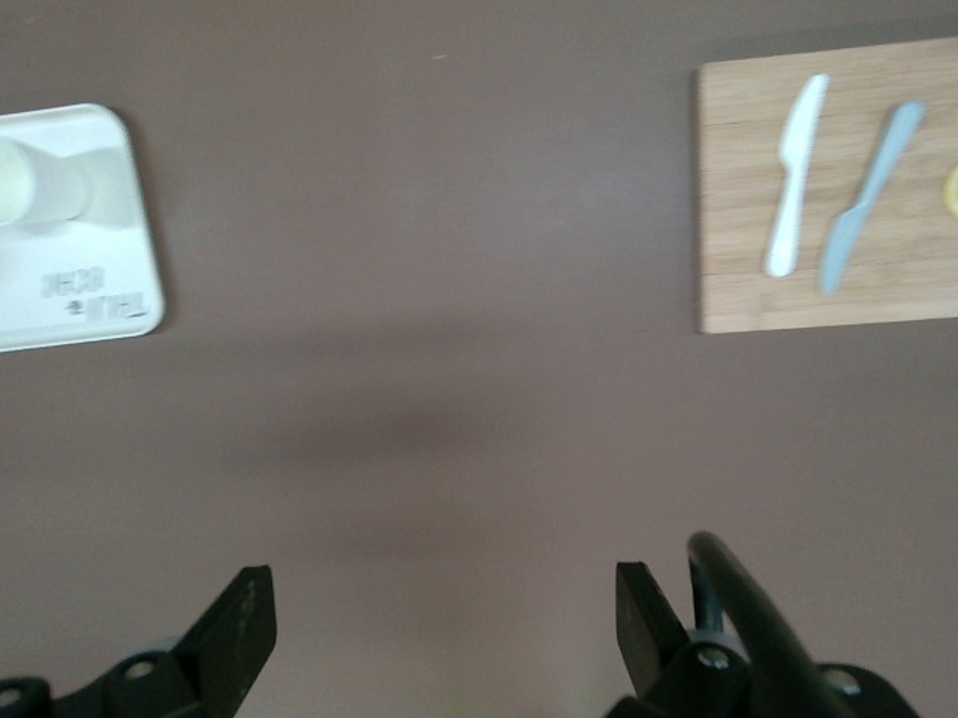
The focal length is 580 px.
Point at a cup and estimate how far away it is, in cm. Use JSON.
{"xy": [38, 186], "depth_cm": 53.9}
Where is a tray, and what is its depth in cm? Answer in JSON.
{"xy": [90, 299], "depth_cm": 57.8}
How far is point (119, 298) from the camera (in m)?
0.575
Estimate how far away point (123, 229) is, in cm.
56.3
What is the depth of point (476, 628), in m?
0.627
